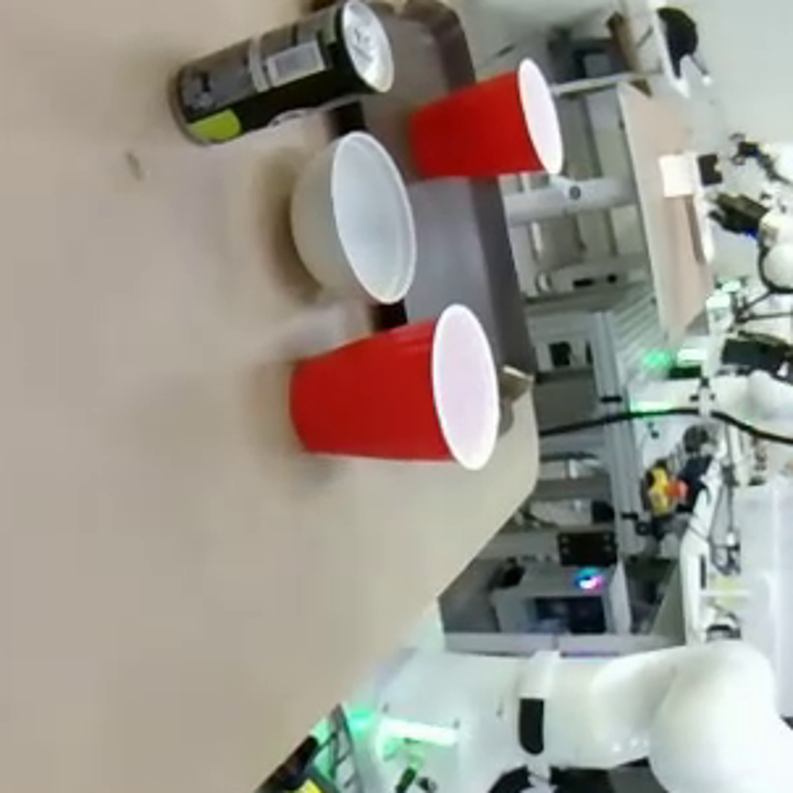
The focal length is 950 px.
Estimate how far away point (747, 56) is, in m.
3.920
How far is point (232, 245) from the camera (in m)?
0.543
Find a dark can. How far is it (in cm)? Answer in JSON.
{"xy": [326, 59], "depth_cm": 44.4}
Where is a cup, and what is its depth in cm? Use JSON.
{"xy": [408, 392], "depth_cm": 53.4}
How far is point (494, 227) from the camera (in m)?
0.893
